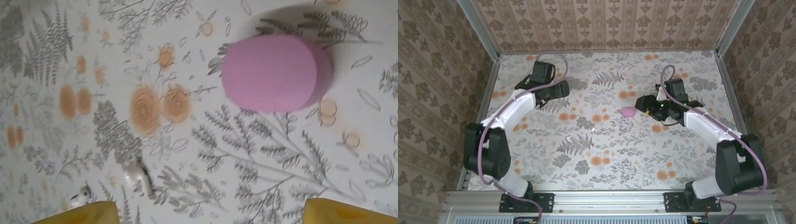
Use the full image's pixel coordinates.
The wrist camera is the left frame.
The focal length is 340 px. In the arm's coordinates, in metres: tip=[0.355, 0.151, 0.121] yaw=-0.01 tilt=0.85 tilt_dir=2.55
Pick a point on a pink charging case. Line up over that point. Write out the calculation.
Pink charging case: pixel (275, 73)
Spot straight below the gripper: (357, 151)
Error right in the image: about -0.030 m
Error up in the image: about 0.041 m
Image right, in the arm's axes = (cos(yaw), sin(yaw)) = (cos(-0.01), sin(-0.01)) = (1.000, -0.010)
Image up, in the arm's axes = (-sin(yaw), cos(yaw)) = (0.010, 1.000)
Move = error right * image right + error up * image up = -0.030 * (1.000, -0.010) + 0.041 * (0.010, 1.000) = (-0.030, 0.041) m
Target = tip + move = (0.355, 0.151) + (-0.030, 0.041) = (0.325, 0.192) m
Length of the move = sqrt((-0.030)^2 + 0.041^2) = 0.051 m
Lined up before moving (within 0.02 m)? 0.051 >= 0.02, so no
